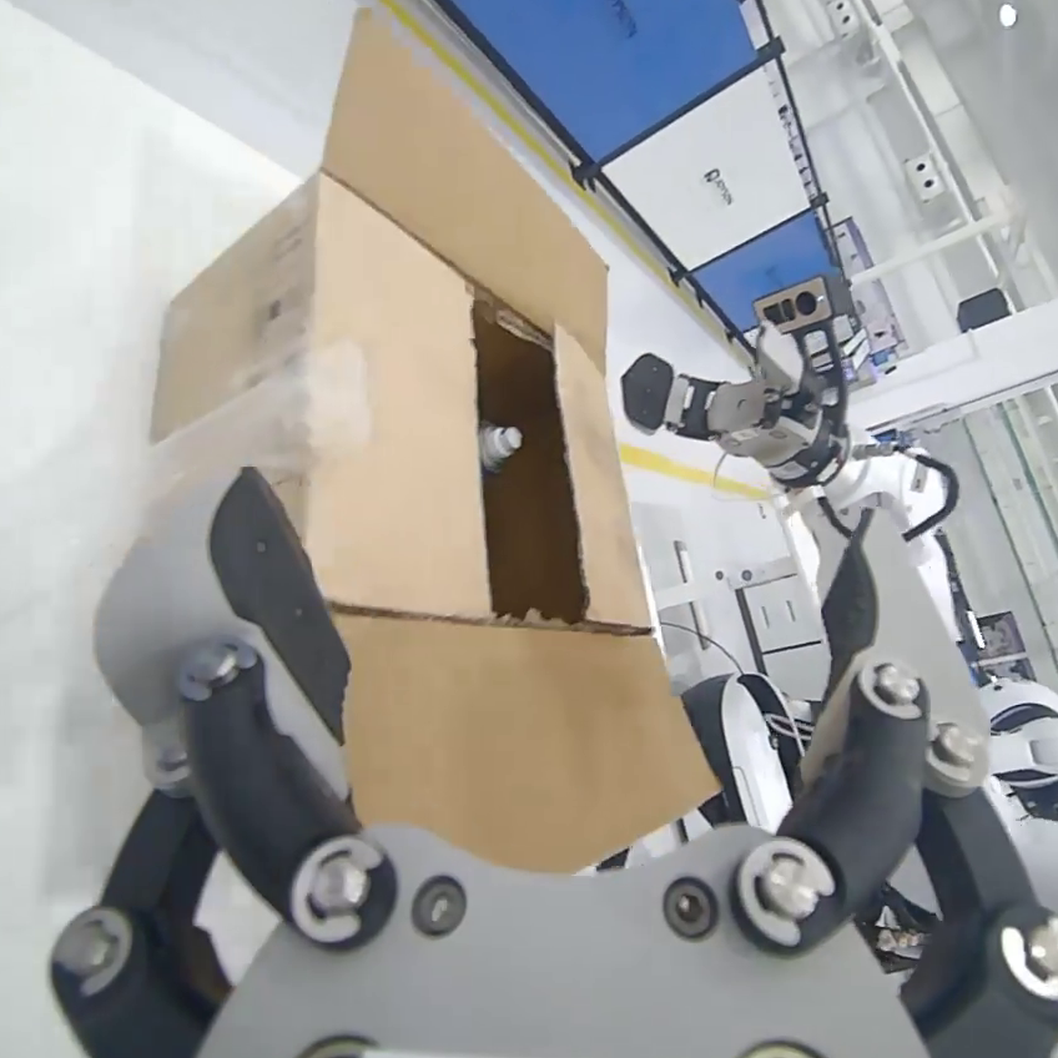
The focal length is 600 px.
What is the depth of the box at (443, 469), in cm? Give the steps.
True size ≈ 39.8 cm
Edges: (291, 197), (646, 832)
Apparent size = sqrt((646 - 291)^2 + (832 - 197)^2) = 727 px
Depth = focal length * true size / apparent size = 600 * 39.8 / 727 = 32.8 cm
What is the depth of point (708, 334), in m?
4.748
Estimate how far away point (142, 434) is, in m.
0.347
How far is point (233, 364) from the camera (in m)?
0.311
